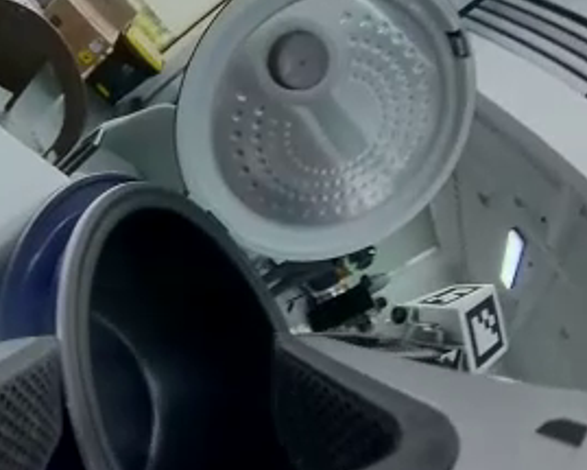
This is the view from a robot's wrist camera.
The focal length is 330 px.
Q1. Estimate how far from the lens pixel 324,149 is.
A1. 35.4 centimeters

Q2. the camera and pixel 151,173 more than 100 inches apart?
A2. No

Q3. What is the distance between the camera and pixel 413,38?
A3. 31.6 centimeters

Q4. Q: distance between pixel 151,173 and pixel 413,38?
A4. 123.4 centimeters

